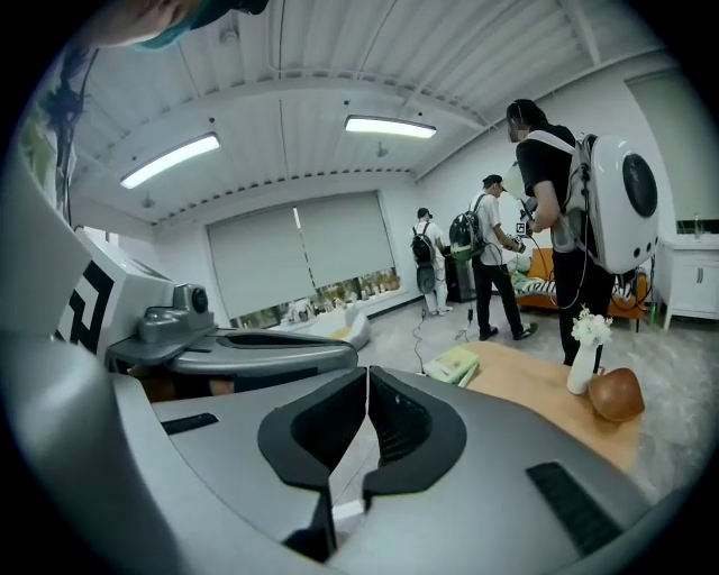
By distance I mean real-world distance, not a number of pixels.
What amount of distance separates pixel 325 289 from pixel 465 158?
348.0 cm

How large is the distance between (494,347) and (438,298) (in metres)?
1.732

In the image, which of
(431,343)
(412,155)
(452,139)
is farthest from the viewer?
(412,155)

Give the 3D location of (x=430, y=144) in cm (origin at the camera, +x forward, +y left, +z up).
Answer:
(237.1, -111.7, 250.5)

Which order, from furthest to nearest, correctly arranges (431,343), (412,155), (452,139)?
(412,155) → (452,139) → (431,343)

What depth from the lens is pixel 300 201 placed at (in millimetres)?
2929

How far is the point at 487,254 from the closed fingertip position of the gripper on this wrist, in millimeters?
1633

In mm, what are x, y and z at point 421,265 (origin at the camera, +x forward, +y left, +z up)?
(2426, -803, 304)

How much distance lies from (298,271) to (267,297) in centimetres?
74.6

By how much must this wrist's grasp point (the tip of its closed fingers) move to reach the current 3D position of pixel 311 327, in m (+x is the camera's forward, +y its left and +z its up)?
(2.452, 0.869, -0.598)

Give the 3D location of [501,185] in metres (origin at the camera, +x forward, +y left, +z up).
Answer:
(1.156, -1.208, 0.905)

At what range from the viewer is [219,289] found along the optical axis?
2.555 m

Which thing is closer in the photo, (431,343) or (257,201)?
(431,343)

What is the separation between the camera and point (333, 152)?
2.199 meters

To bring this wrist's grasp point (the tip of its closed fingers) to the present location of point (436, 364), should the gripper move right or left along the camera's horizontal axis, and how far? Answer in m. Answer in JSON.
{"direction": "right", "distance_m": 0.343}

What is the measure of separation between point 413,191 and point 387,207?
831mm

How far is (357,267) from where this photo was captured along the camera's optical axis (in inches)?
132.42

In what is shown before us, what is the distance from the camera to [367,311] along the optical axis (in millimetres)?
3270

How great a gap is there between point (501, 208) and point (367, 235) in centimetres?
242.9

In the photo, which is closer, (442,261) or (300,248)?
(442,261)

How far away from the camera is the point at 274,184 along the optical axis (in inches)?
98.95

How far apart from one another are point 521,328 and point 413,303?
2236 millimetres

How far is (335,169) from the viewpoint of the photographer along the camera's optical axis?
8.879 feet

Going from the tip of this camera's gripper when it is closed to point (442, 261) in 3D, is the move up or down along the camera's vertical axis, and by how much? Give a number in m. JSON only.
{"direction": "up", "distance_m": 0.420}

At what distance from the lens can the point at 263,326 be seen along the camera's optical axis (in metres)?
2.872

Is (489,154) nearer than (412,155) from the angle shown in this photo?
Yes

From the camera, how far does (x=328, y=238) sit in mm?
3148
